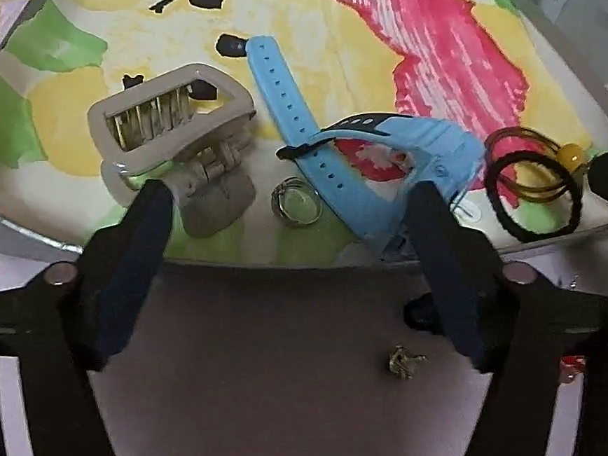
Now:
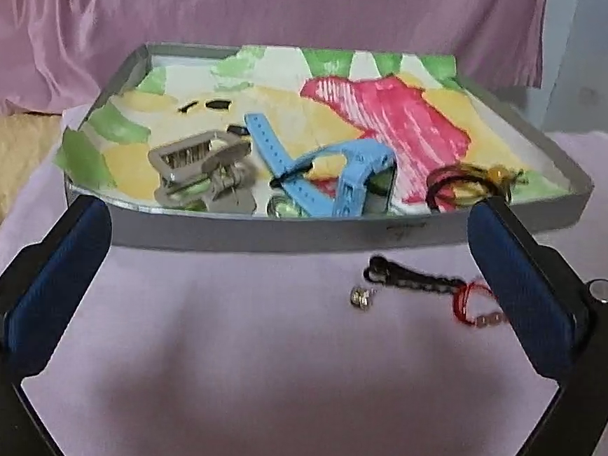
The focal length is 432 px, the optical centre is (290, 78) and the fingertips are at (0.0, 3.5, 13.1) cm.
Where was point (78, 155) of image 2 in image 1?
out of view
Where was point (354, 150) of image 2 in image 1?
[430, 150]
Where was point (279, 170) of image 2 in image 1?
[293, 136]
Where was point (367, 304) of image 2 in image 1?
[413, 372]
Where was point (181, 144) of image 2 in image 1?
[143, 92]
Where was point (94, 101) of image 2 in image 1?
[27, 5]
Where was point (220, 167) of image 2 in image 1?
[204, 148]
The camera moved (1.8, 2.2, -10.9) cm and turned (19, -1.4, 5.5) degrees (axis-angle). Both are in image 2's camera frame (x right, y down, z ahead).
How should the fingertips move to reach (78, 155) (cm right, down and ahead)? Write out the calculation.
Match in image 1: out of view, so can't triangulate
Depth ≈ 21.8 cm
Right of the camera ≈ -11.9 cm
Down from the camera ≈ 4.3 cm
From the fingertips = (right, down, depth) − fingertips = (-11.9, 4.3, 21.8) − (0.0, 3.5, 13.1) = (-11.9, 0.8, 8.7) cm
Between the fingers? no
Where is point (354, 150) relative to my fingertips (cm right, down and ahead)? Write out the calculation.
Match in image 1: (430, 150)
Lens distortion: small
With the camera's turn undone = (430, 150) rotated by (-19, 1.4, -5.5) degrees = (473, 296)
Parallax in y = 296 − 150 = 146 px
Pixels from centre = 296 − 78 = 218 px
Depth = (focal length × move down − pixels from centre × move ahead) / parallax = (432 × 2.2 − 218 × (-10.9)) / 146 = (950.4 − (-2376.2)) / 146 = 3326.6 / 146 = 22.8 cm
Right of the camera = (x − centre x) × depth / focal length = (354 − 290) × 22.8 / 432 = 3.4 cm
Down from the camera = (y − centre y) × depth / focal length = (150 − 78) × 22.8 / 432 = 3.8 cm
From the fingertips = (right, down, depth) − fingertips = (3.4, 3.8, 22.8) − (0.0, 3.5, 13.1) = (3.4, 0.3, 9.7) cm
Between the fingers? no
